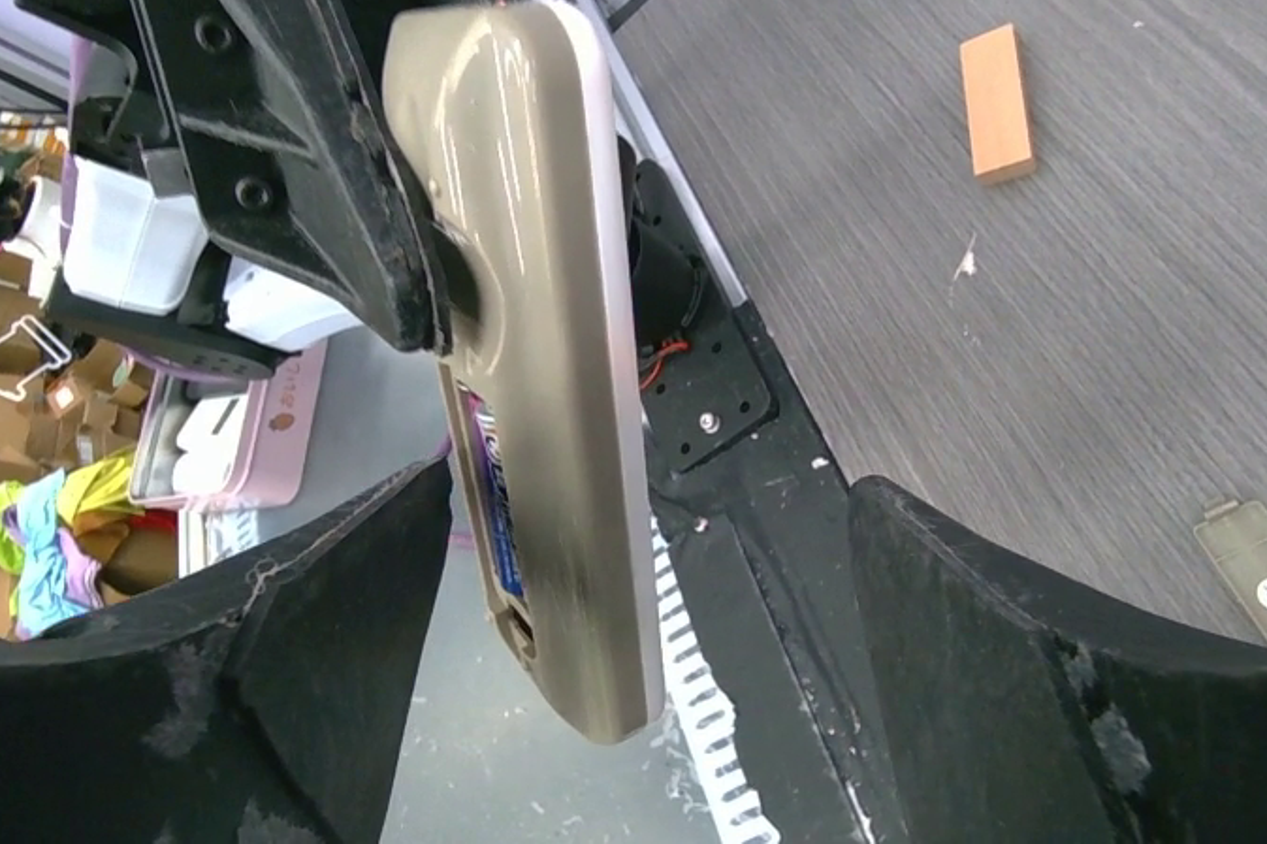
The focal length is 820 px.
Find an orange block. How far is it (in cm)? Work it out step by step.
Position in the image: (993, 70)
Edge pixels: (966, 109), (1025, 100)
Apparent size = sqrt((1025 - 966)**2 + (109 - 100)**2) = 60 px
True size ~ 2.6 cm
Distance from the camera = focal length * true size / apparent size = 820 * 2.6 / 60 = 35.5 cm
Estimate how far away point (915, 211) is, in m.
0.40
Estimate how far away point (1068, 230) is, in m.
0.35
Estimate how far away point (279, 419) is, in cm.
64.4
